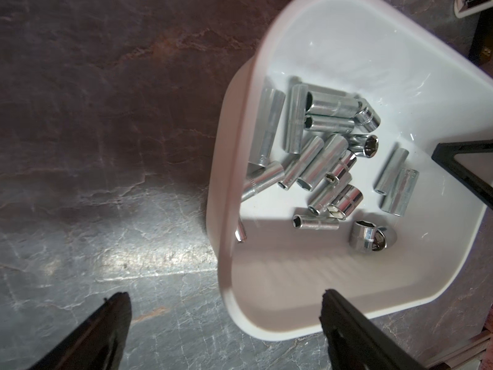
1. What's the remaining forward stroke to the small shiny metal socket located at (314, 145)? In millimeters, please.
Around 101 mm forward.
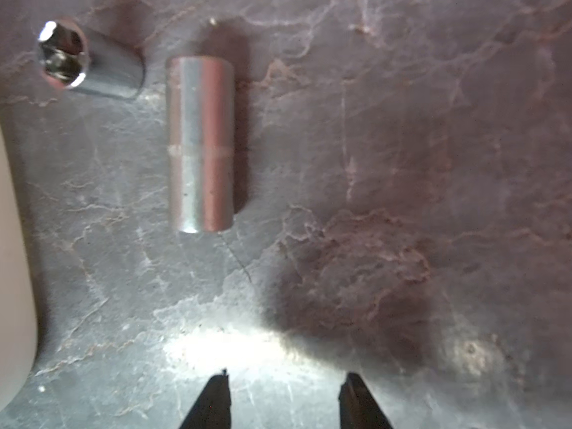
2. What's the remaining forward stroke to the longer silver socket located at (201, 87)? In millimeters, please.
Around 33 mm forward.
